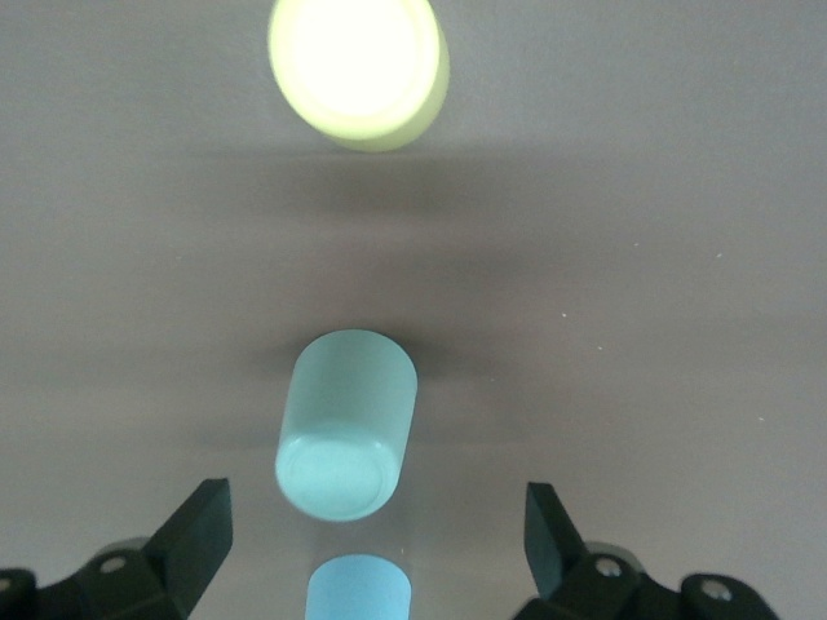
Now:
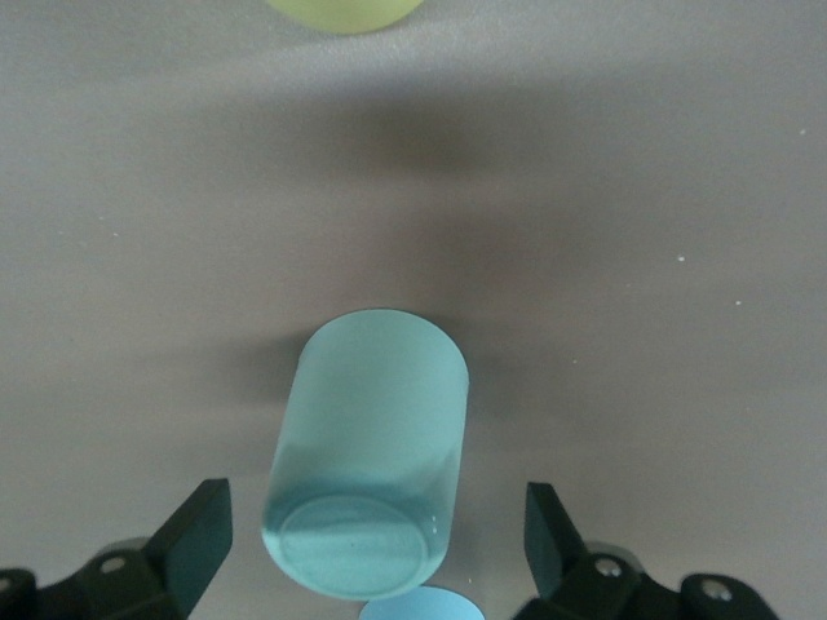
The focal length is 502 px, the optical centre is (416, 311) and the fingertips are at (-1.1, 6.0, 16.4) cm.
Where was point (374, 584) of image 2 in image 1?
[347, 505]
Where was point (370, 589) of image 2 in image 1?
[343, 510]
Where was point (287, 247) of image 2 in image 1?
[294, 279]
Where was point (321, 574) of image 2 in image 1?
[310, 498]
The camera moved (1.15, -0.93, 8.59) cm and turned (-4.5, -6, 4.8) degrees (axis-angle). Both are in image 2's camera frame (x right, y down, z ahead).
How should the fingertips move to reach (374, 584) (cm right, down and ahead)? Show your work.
Same point in image 1: (347, 505)
Lens distortion: small
Corrected for the turn = (347, 505) rotated by (4.5, 6, -4.8) degrees = (415, 462)
Parallax in y = 462 - 584 = -122 px
Pixels from centre = 462 - 311 = 151 px
Depth = (focal length × move down - pixels from centre × move ahead) / parallax = (502 × (-0.93) - 151 × 8.59) / (-122) = (-466.86 - 1297.09) / (-122) = -1763.95 / (-122) = 14.5 cm
Right of the camera = (x - centre x) × depth / focal length = (374 - 416) × 14.5 / 502 = -1.2 cm
Down from the camera = (y - centre y) × depth / focal length = (584 - 311) × 14.5 / 502 = 7.9 cm
From the fingertips = (right, down, depth) - fingertips = (-1.2, 7.9, 14.5) - (-1.1, 6.0, 16.4) = (-0.1, 1.9, -1.9) cm
Between the fingers? maybe
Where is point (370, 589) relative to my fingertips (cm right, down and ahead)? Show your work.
Same point in image 1: (343, 510)
Lens distortion: small
Corrected for the turn = (343, 510) rotated by (4.5, 6, -4.8) degrees = (412, 467)
Parallax in y = 467 - 589 = -122 px
Pixels from centre = 467 - 311 = 156 px
Depth = (focal length × move down - pixels from centre × move ahead) / parallax = (502 × (-0.93) - 156 × 8.59) / (-122) = (-466.86 - 1340.04) / (-122) = -1806.9 / (-122) = 14.8 cm
Right of the camera = (x - centre x) × depth / focal length = (370 - 416) × 14.8 / 502 = -1.4 cm
Down from the camera = (y - centre y) × depth / focal length = (589 - 311) × 14.8 / 502 = 8.2 cm
From the fingertips = (right, down, depth) - fingertips = (-1.4, 8.2, 14.8) - (-1.1, 6.0, 16.4) = (-0.3, 2.2, -1.6) cm
Between the fingers? no
